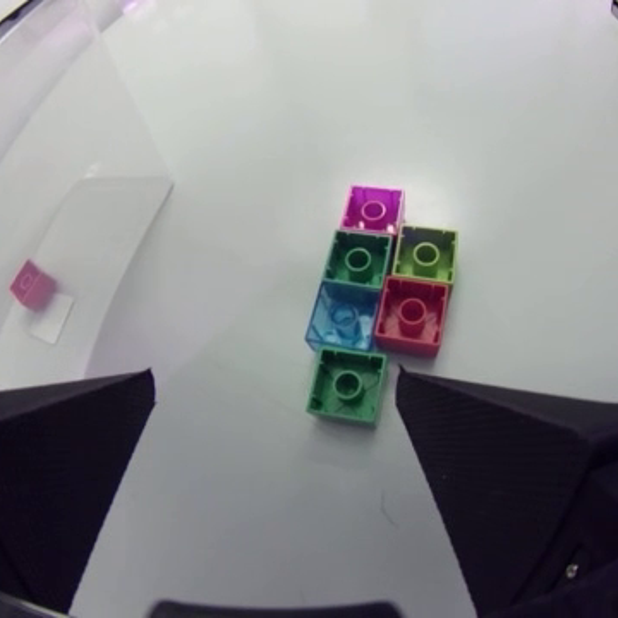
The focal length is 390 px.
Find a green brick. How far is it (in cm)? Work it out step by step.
Location: (349, 375)
Opposite edges: (312, 380), (382, 390)
Size in pixels = √((382 − 312)² + (390 − 380)²) = 71 px
Real size ≈ 3.3 cm
Depth = focal length × real size / size in pixels = 390 × 3.3 / 71 = 18.1 cm
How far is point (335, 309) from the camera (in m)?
0.19
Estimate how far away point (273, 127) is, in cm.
29.7
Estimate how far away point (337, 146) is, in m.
0.27
